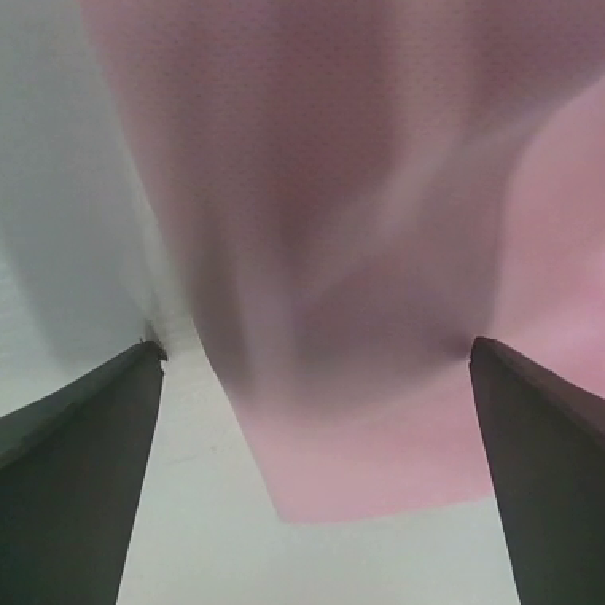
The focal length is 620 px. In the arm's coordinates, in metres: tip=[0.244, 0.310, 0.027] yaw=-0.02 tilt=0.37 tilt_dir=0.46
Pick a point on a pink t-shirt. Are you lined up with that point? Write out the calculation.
Pink t-shirt: at (446, 196)
Spot straight below the gripper: (306, 338)
Error right in the picture ≈ 0.033 m
Error up in the picture ≈ 0.035 m
Picture right, in the arm's axes = (cos(yaw), sin(yaw)) = (cos(-0.02), sin(-0.02)) = (1.000, -0.020)
Picture up, in the arm's axes = (-sin(yaw), cos(yaw)) = (0.020, 1.000)
Move = error right * picture right + error up * picture up = 0.033 * (1.000, -0.020) + 0.035 * (0.020, 1.000) = (0.034, 0.034) m
Goal = tip + move = (0.244, 0.310) + (0.034, 0.034) = (0.278, 0.344) m
Length of the move = sqrt(0.034^2 + 0.034^2) = 0.048 m
Lined up (within 0.02 m)? 0.048 >= 0.02, so no
